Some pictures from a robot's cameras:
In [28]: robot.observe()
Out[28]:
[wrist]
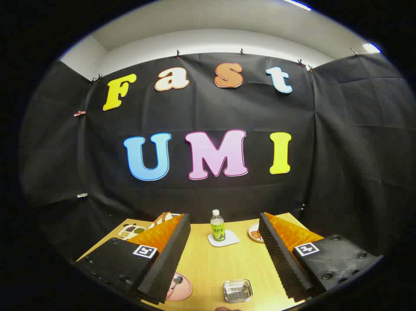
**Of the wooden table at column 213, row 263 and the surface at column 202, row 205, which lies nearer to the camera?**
wooden table at column 213, row 263

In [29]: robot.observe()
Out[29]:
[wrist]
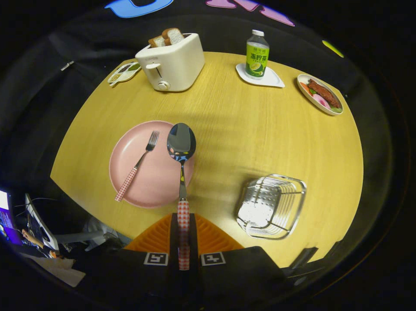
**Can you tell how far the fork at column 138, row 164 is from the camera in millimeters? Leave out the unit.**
281

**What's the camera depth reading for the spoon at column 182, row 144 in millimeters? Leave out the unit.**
180

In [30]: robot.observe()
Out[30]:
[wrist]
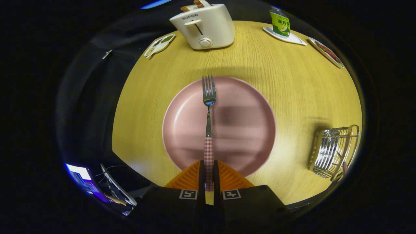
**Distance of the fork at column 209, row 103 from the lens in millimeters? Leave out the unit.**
184

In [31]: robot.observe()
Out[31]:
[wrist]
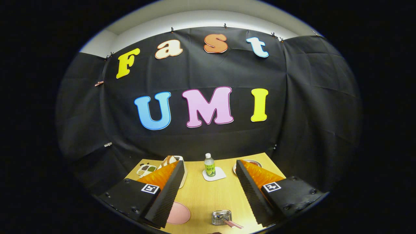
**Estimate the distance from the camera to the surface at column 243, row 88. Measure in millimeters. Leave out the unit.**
740

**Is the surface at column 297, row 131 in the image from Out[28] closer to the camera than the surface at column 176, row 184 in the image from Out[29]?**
nope

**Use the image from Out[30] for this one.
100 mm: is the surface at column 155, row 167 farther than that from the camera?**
yep

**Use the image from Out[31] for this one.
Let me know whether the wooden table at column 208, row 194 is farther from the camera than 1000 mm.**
nope

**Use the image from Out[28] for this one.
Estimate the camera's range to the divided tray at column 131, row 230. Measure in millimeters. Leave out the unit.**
661

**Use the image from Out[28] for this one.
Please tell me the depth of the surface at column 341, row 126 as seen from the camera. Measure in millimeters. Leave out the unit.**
585

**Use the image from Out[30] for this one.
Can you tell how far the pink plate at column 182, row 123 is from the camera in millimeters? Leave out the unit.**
211

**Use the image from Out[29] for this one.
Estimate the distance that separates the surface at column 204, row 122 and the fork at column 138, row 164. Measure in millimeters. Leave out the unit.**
186

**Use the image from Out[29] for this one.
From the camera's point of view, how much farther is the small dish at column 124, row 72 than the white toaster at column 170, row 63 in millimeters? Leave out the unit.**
183

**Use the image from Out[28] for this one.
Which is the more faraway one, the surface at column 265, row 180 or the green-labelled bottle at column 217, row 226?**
surface at column 265, row 180

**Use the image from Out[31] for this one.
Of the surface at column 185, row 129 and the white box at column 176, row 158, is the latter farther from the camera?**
nope

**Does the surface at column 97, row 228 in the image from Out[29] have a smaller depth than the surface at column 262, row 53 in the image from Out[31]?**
nope

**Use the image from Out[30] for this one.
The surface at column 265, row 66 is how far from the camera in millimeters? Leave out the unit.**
184

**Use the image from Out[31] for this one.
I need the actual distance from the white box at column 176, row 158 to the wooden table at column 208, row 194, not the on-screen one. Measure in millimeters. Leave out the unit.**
337

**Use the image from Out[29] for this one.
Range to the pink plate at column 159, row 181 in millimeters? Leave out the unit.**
275

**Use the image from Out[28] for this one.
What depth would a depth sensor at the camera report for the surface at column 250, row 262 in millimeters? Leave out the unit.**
377

